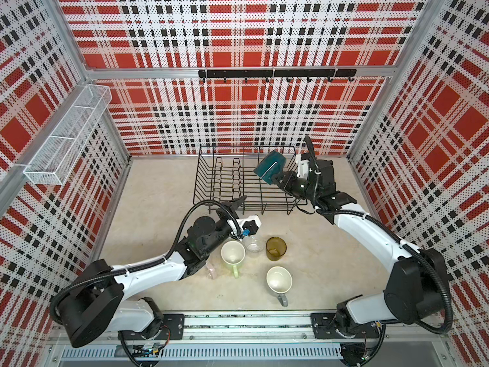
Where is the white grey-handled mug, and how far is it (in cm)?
(279, 279), 85.1 cm
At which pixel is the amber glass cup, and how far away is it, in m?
(276, 247), 0.901 m
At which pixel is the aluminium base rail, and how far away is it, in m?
(210, 337), 0.746 m
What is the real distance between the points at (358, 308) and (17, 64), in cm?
111.0
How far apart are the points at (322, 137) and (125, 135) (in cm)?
98.5
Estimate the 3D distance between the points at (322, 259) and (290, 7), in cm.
87.8
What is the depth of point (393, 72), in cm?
91.1
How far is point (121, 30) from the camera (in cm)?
81.3
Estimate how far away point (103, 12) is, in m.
0.773
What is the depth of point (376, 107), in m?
1.018
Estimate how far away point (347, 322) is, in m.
0.662
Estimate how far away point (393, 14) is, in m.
0.784
